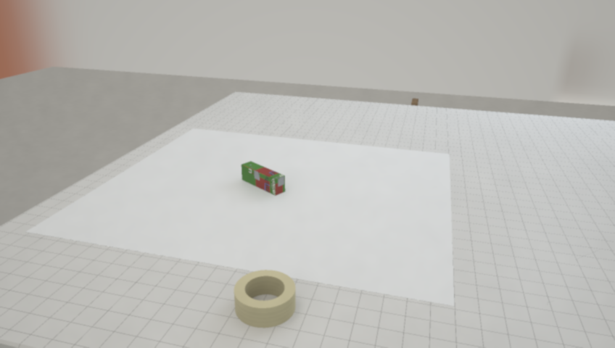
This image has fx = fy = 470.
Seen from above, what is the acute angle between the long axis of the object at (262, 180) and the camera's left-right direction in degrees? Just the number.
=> 45
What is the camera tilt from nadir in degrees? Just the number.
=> 67
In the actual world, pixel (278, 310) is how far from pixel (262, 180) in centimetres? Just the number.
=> 24.5
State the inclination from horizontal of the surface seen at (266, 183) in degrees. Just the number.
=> 90
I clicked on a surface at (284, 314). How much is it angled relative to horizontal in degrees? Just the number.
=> 90
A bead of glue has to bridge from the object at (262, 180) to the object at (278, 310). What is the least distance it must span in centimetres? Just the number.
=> 18.0
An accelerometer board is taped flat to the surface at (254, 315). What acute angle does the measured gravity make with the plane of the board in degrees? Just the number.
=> 0
